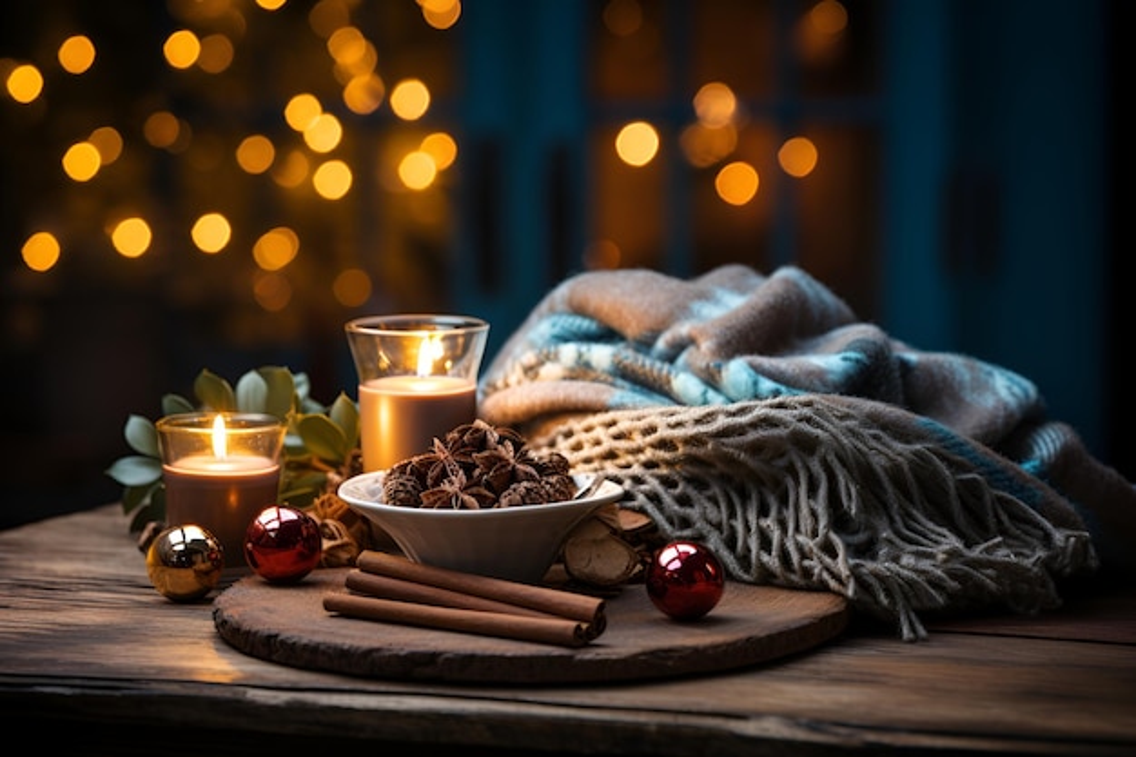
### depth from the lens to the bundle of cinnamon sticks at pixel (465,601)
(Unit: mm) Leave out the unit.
1108

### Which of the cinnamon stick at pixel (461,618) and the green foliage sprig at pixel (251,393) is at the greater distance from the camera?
green foliage sprig

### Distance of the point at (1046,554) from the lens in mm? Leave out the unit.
1177

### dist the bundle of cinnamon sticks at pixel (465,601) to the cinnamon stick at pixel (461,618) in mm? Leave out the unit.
24

